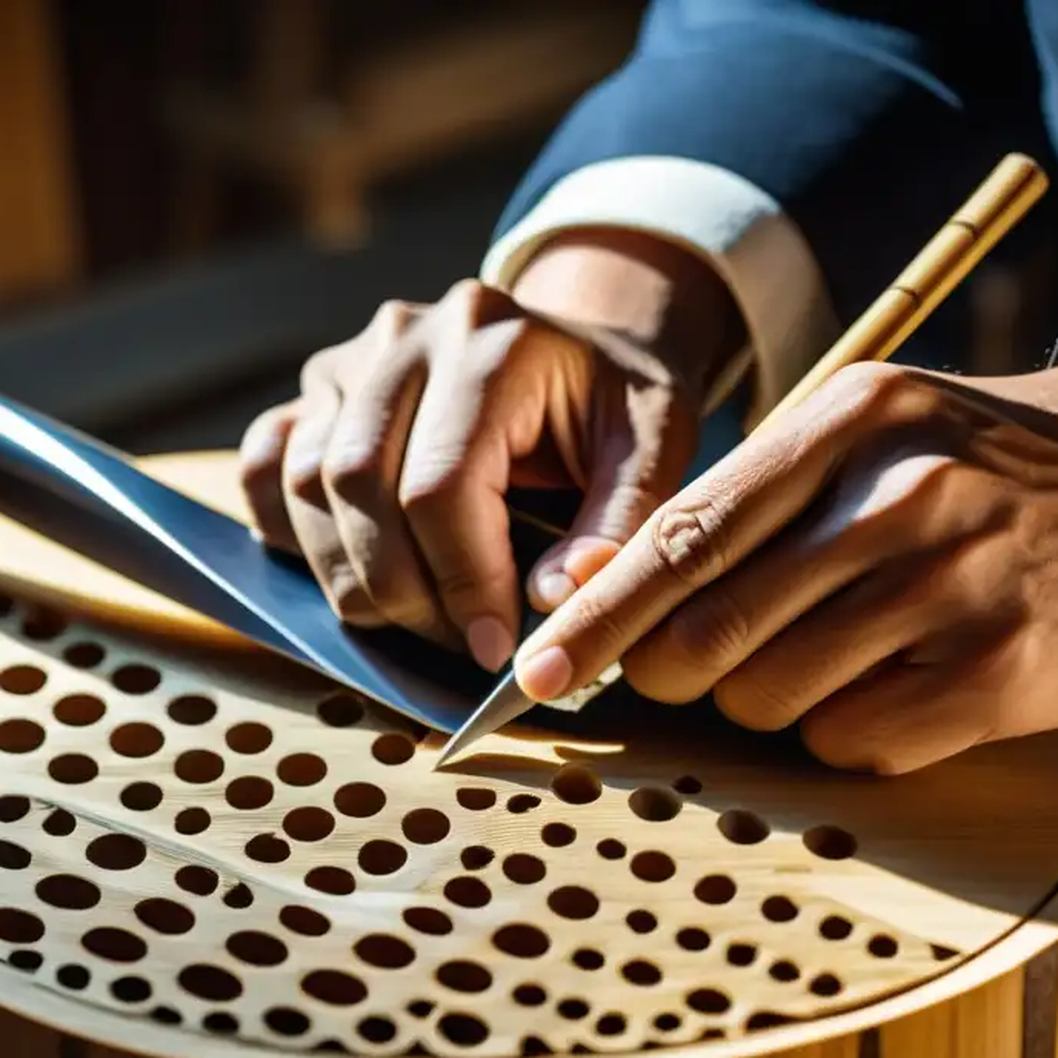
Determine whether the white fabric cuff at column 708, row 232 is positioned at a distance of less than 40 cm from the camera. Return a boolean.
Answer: false
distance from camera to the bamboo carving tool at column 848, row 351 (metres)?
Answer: 0.628 m
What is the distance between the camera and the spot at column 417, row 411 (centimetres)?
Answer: 66.3 cm
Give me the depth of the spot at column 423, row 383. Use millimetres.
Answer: 669 mm
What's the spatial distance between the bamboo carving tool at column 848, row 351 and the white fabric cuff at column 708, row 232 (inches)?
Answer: 4.1 in
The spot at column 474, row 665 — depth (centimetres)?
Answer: 64.5 cm
